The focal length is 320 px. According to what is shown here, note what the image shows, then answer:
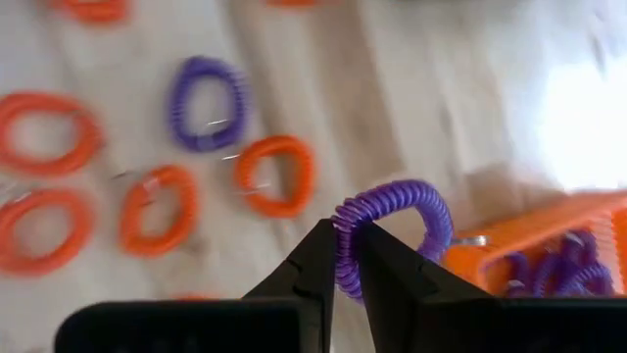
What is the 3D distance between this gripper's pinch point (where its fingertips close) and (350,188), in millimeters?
111

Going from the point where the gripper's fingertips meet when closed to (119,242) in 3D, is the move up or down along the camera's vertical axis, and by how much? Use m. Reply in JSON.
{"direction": "down", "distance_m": 0.022}

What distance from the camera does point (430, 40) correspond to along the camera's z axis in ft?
0.729

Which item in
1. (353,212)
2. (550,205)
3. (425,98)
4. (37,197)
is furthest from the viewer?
(550,205)

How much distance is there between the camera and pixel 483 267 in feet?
0.582

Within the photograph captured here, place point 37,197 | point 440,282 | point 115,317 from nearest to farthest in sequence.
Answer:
point 115,317 < point 440,282 < point 37,197

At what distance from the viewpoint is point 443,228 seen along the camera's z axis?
0.394 feet

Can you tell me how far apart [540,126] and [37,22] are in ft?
1.118

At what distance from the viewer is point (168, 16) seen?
18.8 centimetres

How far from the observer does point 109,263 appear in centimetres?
19.2

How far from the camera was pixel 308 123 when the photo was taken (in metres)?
0.210

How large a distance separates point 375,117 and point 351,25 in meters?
0.062

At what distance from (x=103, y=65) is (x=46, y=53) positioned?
1.14 inches

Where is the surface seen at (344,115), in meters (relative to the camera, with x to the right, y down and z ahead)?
(0.017, -0.042, 0.214)

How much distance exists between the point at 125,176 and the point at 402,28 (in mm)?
203

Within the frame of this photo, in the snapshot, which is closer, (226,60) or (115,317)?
(115,317)

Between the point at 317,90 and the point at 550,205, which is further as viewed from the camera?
the point at 550,205

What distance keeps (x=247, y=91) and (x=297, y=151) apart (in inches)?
1.94

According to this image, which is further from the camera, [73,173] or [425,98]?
[425,98]

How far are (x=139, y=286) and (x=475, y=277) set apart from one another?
0.202m

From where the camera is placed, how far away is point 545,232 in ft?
0.607

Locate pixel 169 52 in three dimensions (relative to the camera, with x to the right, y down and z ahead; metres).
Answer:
(-0.090, -0.075, 0.189)

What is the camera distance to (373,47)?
0.214 metres

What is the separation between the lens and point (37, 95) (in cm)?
17.4

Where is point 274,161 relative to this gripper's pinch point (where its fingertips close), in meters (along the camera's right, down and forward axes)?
(-0.039, -0.029, 0.097)

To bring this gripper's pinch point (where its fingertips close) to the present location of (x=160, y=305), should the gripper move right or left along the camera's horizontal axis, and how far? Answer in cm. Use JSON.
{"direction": "left", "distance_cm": 2.8}

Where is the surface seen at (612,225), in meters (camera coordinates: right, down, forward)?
(0.222, 0.037, 0.238)
